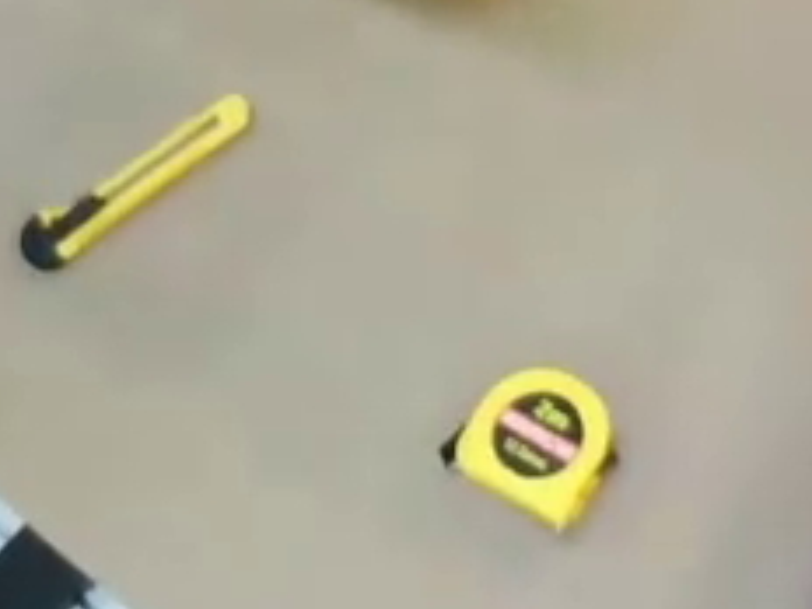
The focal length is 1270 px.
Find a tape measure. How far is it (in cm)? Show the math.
Location: (537, 439)
Opposite edges: (482, 402), (601, 477)
Size in pixels = sqrt((601 - 482)^2 + (477 - 402)^2) = 141 px
Physical size ≈ 6.1 cm
Depth = focal length * physical size / size in pixels = 1270 * 6.1 / 141 = 54.9 cm
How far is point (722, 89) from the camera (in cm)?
58.0
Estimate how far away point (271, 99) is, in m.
0.670
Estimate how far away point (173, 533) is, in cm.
58.8
